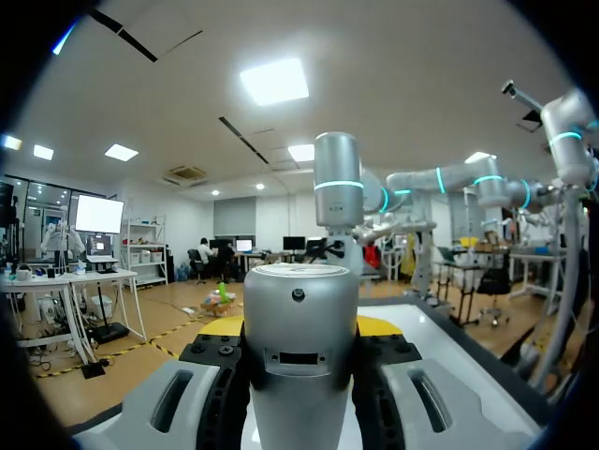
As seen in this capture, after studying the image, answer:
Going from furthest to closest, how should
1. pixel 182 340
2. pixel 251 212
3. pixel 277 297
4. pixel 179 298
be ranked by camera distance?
1. pixel 251 212
2. pixel 179 298
3. pixel 182 340
4. pixel 277 297

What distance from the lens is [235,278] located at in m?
4.85

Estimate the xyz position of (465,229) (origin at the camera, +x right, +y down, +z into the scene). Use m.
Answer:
(4.177, -0.069, 3.884)

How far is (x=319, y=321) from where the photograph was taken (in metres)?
0.07

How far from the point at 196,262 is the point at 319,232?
329.7cm

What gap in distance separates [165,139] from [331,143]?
3.16m

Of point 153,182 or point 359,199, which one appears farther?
point 153,182

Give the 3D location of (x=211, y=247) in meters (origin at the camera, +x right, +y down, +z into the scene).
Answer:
(-2.594, 0.448, 5.090)

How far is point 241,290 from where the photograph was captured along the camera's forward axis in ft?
13.02

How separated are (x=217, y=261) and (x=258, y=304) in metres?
5.31

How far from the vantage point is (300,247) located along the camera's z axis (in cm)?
467.1

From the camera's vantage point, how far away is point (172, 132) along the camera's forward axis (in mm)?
2143

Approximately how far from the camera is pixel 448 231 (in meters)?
4.11

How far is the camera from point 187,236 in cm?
484.8

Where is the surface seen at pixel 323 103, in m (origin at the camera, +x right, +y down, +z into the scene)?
(0.229, -1.535, 2.012)

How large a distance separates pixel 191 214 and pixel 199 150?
9.007ft

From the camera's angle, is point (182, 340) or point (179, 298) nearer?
point (182, 340)

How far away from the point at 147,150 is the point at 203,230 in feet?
10.91

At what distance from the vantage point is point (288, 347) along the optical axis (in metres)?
0.07

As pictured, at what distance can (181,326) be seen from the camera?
1.89 m

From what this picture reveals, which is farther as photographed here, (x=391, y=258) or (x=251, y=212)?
(x=251, y=212)

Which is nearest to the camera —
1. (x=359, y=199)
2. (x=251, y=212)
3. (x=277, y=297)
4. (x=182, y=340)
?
(x=277, y=297)

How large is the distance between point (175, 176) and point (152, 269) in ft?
7.50
